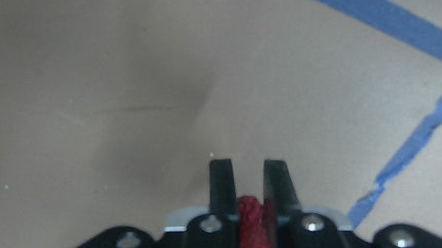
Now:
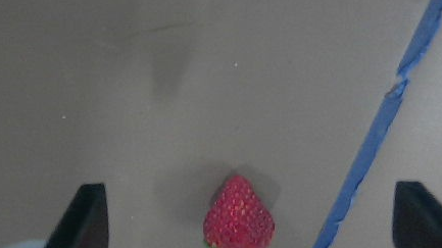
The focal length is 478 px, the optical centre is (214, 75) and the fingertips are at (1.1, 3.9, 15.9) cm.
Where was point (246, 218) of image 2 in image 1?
out of view
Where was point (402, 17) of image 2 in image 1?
[393, 131]
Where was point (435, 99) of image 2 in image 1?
[405, 209]
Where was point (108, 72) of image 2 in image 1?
[65, 148]
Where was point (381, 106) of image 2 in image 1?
[351, 210]
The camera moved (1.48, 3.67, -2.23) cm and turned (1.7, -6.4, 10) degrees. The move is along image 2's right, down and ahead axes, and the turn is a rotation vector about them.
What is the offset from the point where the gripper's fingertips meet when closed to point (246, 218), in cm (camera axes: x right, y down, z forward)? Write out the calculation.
Match in image 1: out of view, so can't triangulate
Depth by eye ~ 20.9 cm
Right of the camera = (x - centre x) * depth / focal length = (246 - 214) * 20.9 / 478 = 1.4 cm
Down from the camera = (y - centre y) * depth / focal length = (218 - 75) * 20.9 / 478 = 6.3 cm
Offset = (right, down, depth) - fingertips = (1.4, 6.3, 20.9) - (1.1, 3.9, 15.9) = (0.3, 2.4, 5.0) cm
Would the fingertips close on that exact spot? no
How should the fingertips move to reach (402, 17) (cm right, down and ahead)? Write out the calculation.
Match in image 1: (393, 131)
Lens distortion: small
Without the rotation = (393, 131) rotated by (-1.7, 6.4, -10) degrees = (466, 110)
Shift in y = 110 - 17 = 93 px
Pixels from centre = 110 - 75 = 35 px
Depth = (focal length * move down - pixels from centre * move ahead) / shift = (478 * 3.67 - 35 * (-2.23)) / 93 = (1754.26 - (-78.05)) / 93 = 1832.31 / 93 = 19.7 cm
Right of the camera = (x - centre x) * depth / focal length = (402 - 214) * 19.7 / 478 = 7.7 cm
Down from the camera = (y - centre y) * depth / focal length = (17 - 75) * 19.7 / 478 = -2.4 cm
Offset = (right, down, depth) - fingertips = (7.7, -2.4, 19.7) - (1.1, 3.9, 15.9) = (6.6, -6.3, 3.8) cm
Would the fingertips close on that exact spot? no
